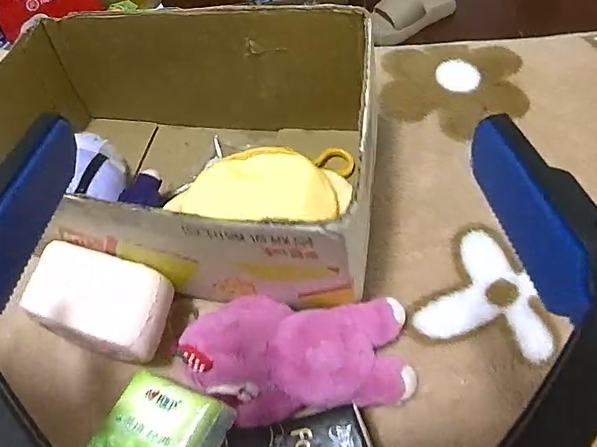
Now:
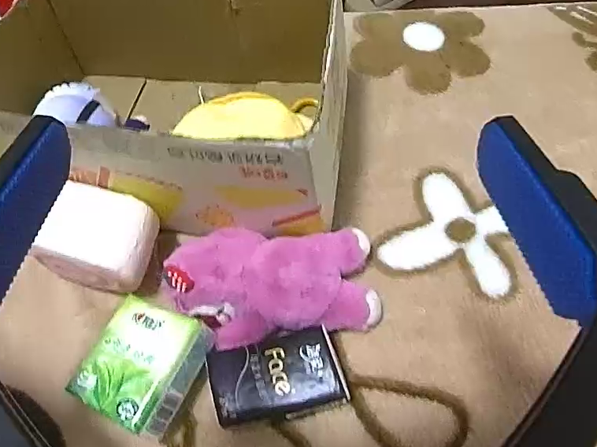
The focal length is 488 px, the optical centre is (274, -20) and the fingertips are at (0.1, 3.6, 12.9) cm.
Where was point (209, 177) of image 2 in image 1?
[228, 253]
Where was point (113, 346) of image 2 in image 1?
[125, 425]
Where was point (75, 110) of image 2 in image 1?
[79, 166]
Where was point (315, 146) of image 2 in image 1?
[350, 227]
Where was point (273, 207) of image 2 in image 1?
[300, 281]
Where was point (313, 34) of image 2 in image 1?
[343, 85]
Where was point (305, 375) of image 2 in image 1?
out of view
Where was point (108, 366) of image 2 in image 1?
[120, 446]
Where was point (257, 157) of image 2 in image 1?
[285, 239]
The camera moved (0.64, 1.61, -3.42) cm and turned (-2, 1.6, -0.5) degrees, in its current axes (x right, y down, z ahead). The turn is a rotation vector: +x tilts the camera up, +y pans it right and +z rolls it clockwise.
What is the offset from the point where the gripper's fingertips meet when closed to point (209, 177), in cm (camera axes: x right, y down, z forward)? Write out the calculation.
In image 1: (228, 253)
Lens distortion: too large to triangulate
Depth by eye ≈ 23.0 cm
Right of the camera ≈ -3.3 cm
Down from the camera ≈ 9.9 cm
From the fingertips = (right, down, depth) − fingertips = (-3.3, 9.9, 23.0) − (0.1, 3.6, 12.9) = (-3.4, 6.3, 10.1) cm
Between the fingers? no
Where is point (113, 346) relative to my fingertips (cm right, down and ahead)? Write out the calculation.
In image 1: (125, 425)
Lens distortion: too large to triangulate
Depth by eye ≈ 18.9 cm
Right of the camera ≈ -8.3 cm
Down from the camera ≈ 19.0 cm
From the fingertips = (right, down, depth) − fingertips = (-8.3, 19.0, 18.9) − (0.1, 3.6, 12.9) = (-8.4, 15.4, 6.0) cm
Between the fingers? no
